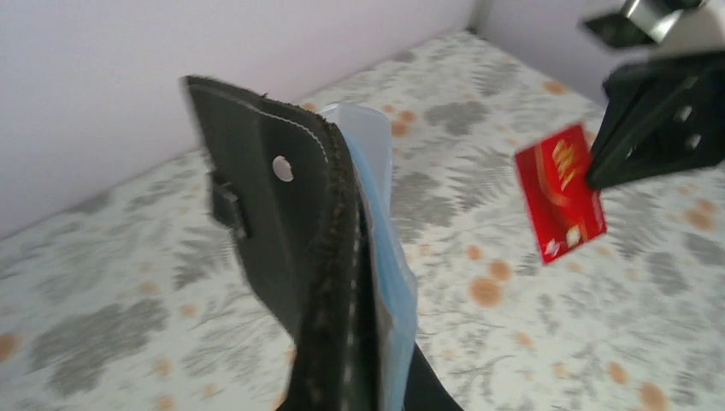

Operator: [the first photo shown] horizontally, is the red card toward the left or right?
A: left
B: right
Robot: B: right
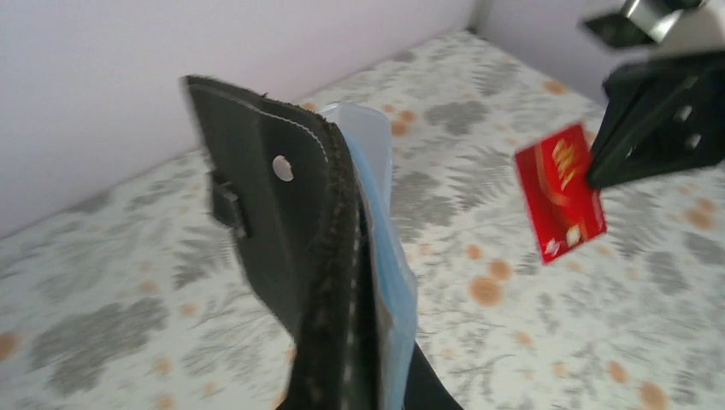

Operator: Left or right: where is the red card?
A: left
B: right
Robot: B: right
